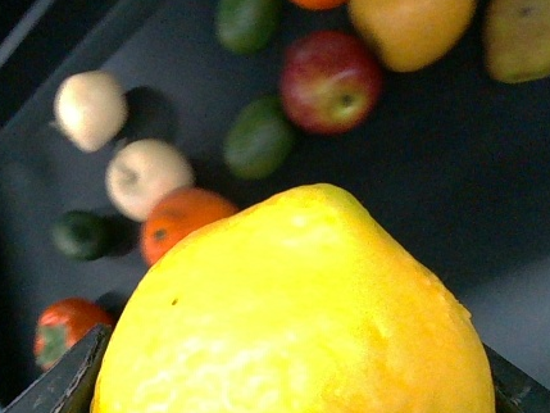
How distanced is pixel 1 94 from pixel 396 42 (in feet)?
1.889

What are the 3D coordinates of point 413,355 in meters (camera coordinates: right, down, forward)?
(0.018, 0.019, 0.066)

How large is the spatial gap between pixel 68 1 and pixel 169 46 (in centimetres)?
15.8

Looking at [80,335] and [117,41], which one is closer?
[80,335]

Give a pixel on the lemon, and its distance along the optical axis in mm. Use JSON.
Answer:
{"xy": [294, 366], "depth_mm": 63}

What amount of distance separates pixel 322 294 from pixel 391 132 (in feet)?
1.285

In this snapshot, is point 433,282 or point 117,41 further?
point 117,41

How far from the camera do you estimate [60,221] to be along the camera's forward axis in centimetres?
57.6

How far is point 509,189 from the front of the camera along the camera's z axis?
1.286ft

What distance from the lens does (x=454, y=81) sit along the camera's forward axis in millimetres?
421

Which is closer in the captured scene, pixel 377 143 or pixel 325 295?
pixel 325 295

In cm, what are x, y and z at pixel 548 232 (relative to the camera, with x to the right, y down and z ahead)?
(19.2, 1.9, 37.5)

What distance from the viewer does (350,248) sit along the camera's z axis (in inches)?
2.88

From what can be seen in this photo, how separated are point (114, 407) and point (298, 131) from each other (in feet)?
1.413

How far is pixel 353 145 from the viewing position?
45.7cm

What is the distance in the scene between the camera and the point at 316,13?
0.490 metres

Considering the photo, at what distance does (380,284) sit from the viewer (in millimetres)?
71

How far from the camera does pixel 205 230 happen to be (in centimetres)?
8.4
